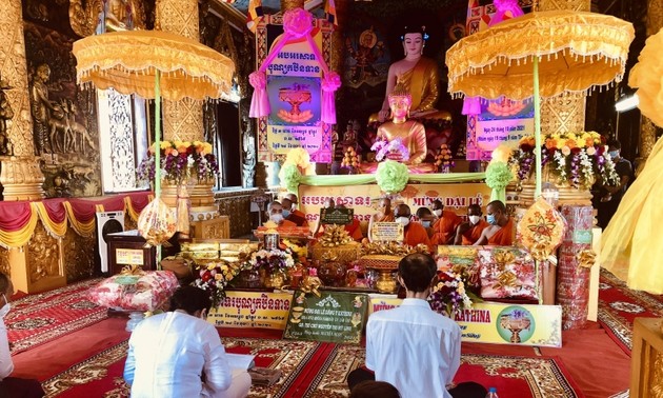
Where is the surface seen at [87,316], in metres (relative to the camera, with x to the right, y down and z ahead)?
(-2.81, 1.35, 5.21)

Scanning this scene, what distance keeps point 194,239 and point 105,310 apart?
138 centimetres

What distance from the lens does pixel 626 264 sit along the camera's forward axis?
169cm

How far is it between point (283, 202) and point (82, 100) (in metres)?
4.42

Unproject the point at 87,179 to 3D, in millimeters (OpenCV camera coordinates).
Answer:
(-4417, -353, 8188)

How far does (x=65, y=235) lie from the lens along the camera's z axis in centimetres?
701

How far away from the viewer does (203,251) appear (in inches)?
201

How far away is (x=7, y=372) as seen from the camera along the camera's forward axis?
2.55m

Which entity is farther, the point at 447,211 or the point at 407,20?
the point at 407,20

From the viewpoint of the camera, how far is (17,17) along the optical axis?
6.52 meters

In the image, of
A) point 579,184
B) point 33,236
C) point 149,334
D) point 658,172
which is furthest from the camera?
point 33,236

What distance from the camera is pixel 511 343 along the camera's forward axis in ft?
13.6

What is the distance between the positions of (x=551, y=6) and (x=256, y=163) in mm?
10212

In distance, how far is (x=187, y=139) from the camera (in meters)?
7.14

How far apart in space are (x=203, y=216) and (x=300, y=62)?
181 inches

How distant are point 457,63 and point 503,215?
2.15 metres

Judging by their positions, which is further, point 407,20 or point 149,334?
point 407,20

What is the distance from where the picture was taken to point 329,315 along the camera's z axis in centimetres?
439

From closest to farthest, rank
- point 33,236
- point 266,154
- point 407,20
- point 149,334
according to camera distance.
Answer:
point 149,334 → point 33,236 → point 266,154 → point 407,20

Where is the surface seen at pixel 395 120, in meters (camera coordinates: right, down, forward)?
(1.47, -1.81, 10.41)

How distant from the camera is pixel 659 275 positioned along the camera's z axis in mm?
1466

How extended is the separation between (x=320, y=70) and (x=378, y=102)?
407cm

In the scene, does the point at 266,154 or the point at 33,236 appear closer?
the point at 33,236
